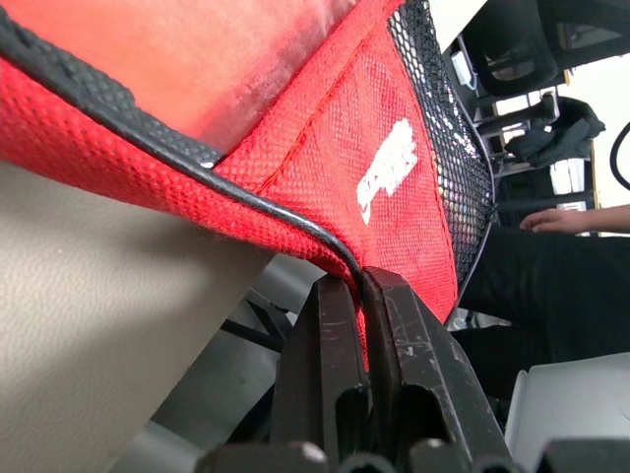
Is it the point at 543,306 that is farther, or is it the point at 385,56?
the point at 543,306

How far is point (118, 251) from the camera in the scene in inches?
3.43

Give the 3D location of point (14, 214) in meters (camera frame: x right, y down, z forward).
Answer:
(-0.057, -0.005, 0.073)

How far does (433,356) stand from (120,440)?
0.073 m

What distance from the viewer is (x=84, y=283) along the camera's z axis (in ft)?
0.264

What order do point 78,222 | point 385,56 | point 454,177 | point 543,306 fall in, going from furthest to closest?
point 543,306
point 454,177
point 385,56
point 78,222

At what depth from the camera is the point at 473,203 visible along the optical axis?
0.205 meters

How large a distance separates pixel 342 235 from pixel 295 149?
0.069 ft

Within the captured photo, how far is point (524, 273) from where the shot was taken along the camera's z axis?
33.15 inches

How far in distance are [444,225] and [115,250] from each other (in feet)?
0.428

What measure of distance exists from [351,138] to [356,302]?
44mm

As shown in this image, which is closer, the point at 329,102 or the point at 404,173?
the point at 329,102

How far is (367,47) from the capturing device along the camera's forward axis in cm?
11.8

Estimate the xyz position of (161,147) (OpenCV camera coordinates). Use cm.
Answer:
(-2.2, -1.3, 5.6)

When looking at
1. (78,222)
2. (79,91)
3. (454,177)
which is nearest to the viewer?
(79,91)

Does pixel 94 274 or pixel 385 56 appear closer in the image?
pixel 94 274

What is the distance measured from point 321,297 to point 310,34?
0.073m

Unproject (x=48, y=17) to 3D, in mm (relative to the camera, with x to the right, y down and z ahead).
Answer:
(-49, -41, 71)

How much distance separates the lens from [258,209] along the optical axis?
0.212ft

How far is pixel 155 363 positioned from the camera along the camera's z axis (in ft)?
0.307

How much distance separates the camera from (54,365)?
0.253ft

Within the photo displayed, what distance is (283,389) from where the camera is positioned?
0.204 ft

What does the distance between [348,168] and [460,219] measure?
0.107m
